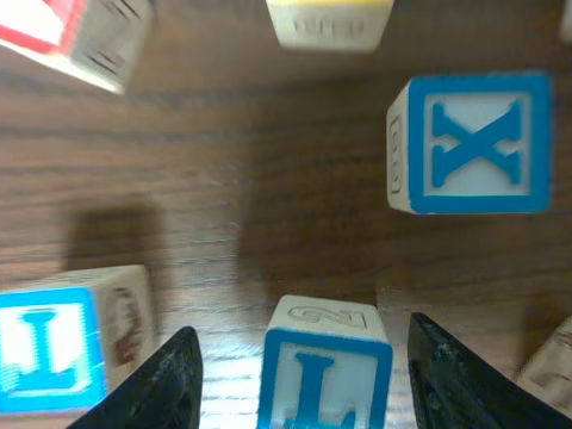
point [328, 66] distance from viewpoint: 0.116 m
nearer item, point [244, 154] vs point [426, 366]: point [426, 366]
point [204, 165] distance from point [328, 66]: 0.048 m
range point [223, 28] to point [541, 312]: 0.129 m
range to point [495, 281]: 0.114 m
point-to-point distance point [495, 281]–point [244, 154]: 0.085 m
